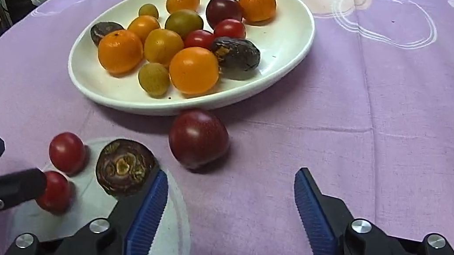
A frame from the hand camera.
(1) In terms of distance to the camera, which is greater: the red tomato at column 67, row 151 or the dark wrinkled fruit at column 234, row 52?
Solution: the dark wrinkled fruit
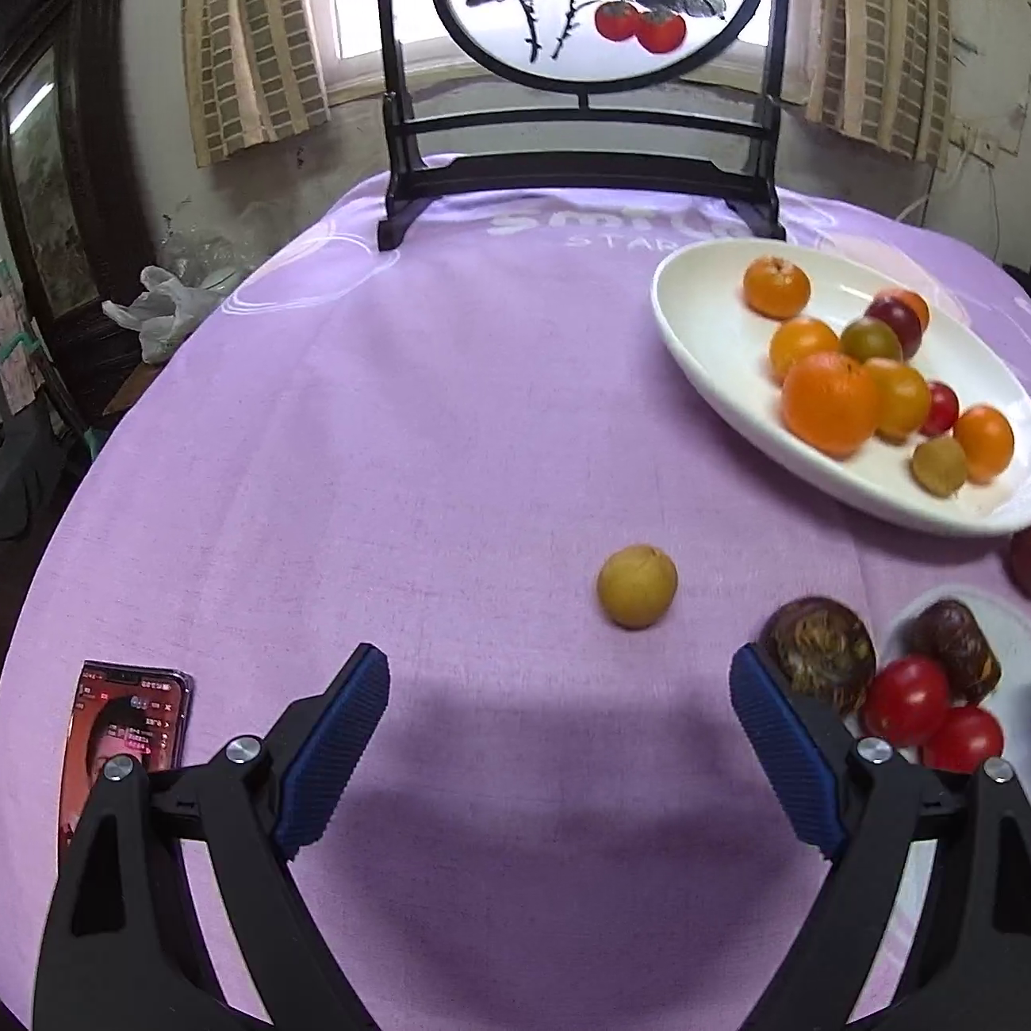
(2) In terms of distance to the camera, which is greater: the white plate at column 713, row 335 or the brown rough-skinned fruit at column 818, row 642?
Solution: the white plate
